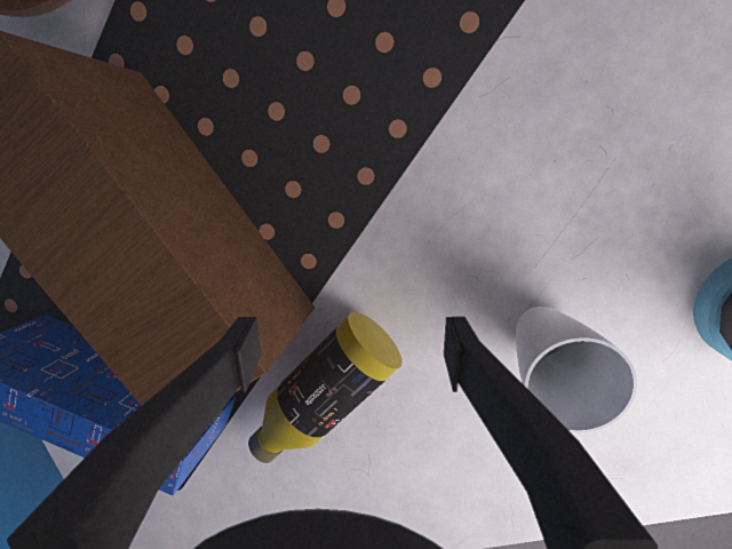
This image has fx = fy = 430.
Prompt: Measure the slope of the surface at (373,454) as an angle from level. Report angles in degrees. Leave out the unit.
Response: 0

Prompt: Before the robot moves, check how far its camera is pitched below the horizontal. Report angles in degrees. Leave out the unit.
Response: 73

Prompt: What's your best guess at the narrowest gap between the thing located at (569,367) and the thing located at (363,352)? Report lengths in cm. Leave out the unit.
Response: 9

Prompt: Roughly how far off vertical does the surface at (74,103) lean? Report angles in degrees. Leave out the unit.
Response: 0

